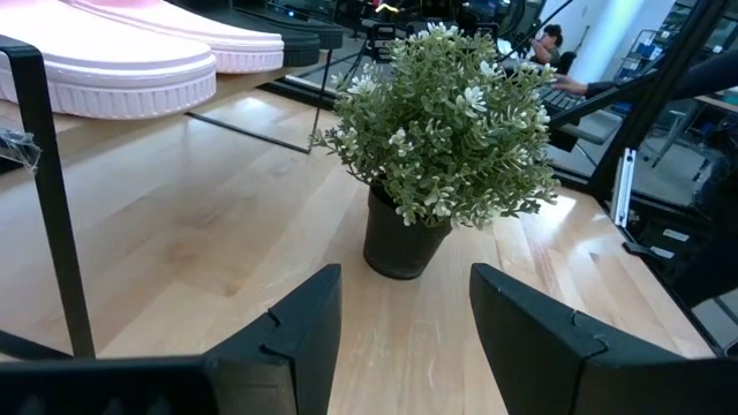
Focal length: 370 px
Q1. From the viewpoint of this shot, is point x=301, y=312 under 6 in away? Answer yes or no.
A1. Yes

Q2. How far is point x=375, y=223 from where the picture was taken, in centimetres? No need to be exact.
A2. ~36 cm

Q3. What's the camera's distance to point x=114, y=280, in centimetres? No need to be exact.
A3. ~29 cm

